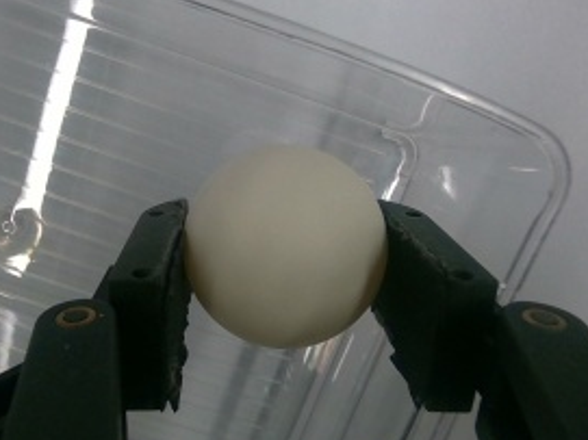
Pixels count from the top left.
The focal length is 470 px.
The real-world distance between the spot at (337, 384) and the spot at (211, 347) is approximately 5.3 cm.
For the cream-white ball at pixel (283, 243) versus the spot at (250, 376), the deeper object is the spot at (250, 376).
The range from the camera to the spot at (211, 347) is 18.4 cm.
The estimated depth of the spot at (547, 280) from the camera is 19.3 cm.
